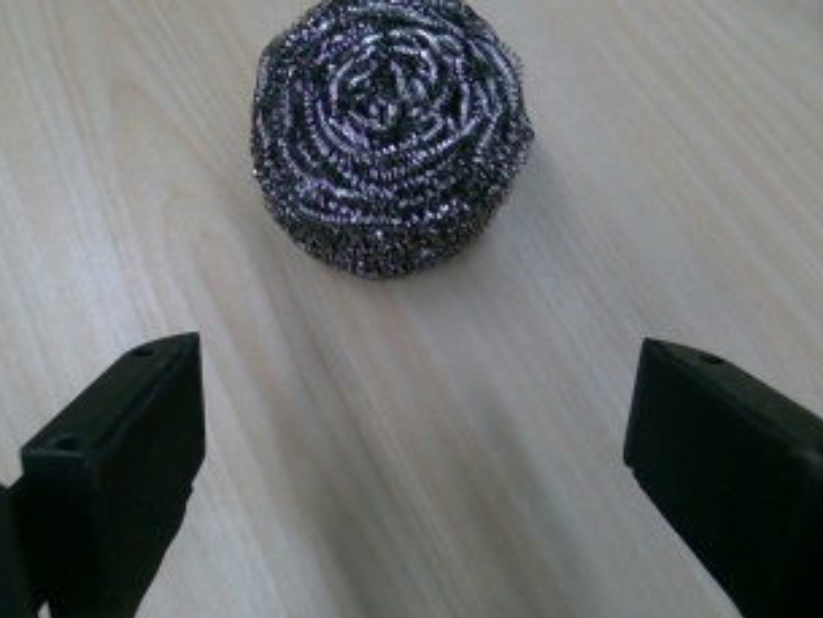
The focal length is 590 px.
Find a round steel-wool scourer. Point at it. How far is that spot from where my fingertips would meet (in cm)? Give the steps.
Where the fingertips would meet: at (404, 357), depth ≈ 11.2 cm
Round steel-wool scourer: at (392, 133), depth ≈ 11.0 cm
Forward = object depth - fingertip depth = 11.0 - 11.2 = -0.2 cm
Right of the fingertips ≈ -0.2 cm
Down from the fingertips ≈ -4.2 cm
Total distance = √(forward² + right² + down²) = √((-0.2)² + (-0.2)² + (-4.2)²) = 4.2 cm
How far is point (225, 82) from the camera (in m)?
0.159
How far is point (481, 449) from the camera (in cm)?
13.8
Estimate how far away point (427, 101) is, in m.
0.111
